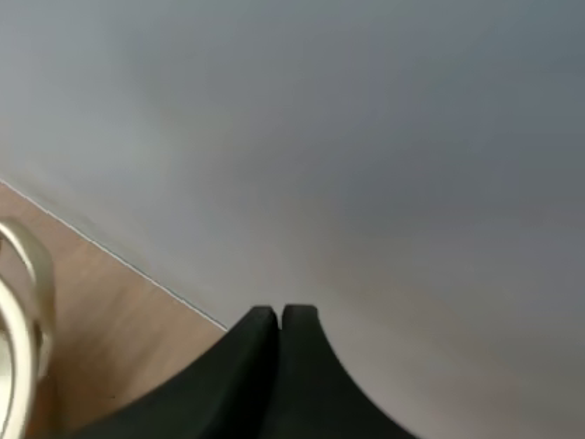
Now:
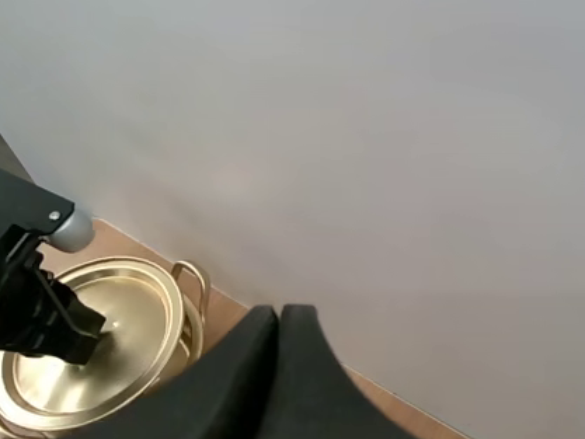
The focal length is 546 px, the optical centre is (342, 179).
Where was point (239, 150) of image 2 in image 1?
out of view
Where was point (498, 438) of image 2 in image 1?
out of view
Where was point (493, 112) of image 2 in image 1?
out of view
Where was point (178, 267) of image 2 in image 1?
out of view
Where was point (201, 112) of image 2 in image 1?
out of view
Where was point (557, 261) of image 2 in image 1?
out of view
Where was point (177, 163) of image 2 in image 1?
out of view
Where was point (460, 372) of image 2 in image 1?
out of view
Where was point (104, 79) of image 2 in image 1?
out of view
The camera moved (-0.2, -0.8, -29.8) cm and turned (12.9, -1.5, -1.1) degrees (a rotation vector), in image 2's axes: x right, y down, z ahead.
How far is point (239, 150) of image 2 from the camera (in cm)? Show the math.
Match in image 1: out of view, so can't triangulate
Estimated depth ≈ 40.2 cm
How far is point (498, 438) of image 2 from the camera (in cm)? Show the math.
Match in image 1: out of view, so can't triangulate
Estimated depth ≈ 46.9 cm
